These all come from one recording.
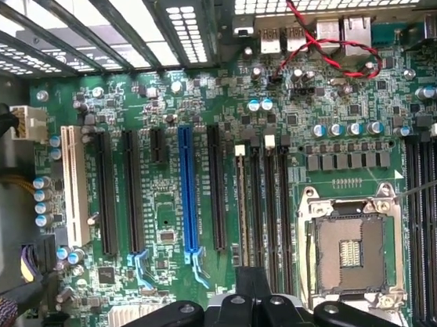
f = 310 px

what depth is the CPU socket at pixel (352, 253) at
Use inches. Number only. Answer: 8.9
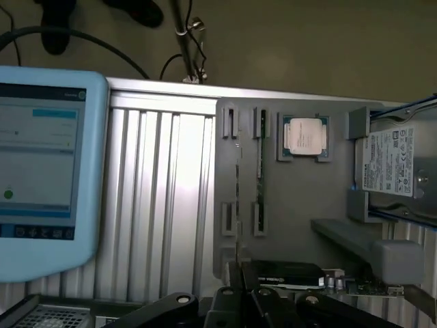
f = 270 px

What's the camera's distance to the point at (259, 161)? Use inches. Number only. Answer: 12.5
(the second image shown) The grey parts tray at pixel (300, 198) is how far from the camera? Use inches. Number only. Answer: 12.8
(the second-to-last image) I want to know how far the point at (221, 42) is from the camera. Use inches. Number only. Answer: 8.4
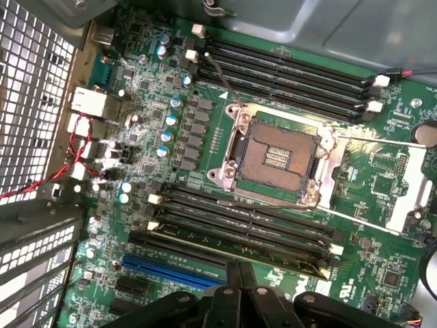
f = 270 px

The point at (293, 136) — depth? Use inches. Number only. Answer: 8.7
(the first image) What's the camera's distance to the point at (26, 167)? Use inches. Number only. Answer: 9.0
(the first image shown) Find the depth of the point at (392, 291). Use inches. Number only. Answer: 8.8
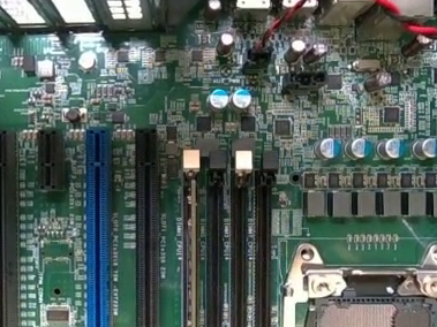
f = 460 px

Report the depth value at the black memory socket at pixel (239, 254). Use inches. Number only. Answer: 7.6
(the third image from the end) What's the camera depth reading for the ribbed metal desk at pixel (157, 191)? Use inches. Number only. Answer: 12.8
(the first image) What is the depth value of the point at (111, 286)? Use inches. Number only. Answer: 9.2
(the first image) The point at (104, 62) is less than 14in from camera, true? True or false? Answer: True.
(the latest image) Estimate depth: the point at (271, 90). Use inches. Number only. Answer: 7.9
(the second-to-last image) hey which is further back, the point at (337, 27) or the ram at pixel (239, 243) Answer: ram at pixel (239, 243)
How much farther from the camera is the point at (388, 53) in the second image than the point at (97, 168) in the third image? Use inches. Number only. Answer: 38.1
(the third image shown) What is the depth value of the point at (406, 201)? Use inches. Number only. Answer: 6.8
